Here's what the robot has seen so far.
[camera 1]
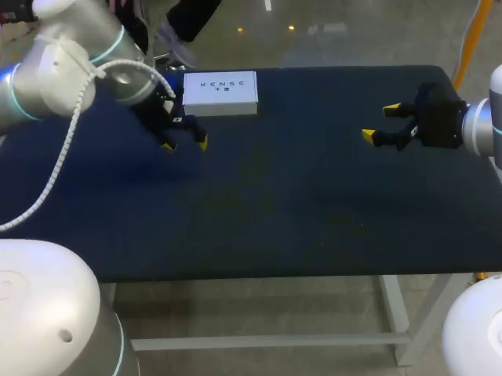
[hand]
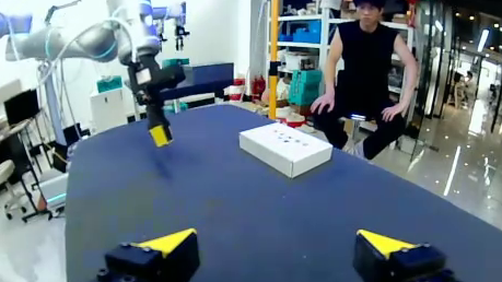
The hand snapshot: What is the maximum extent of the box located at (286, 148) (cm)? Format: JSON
{"estimate_cm": 22.4}
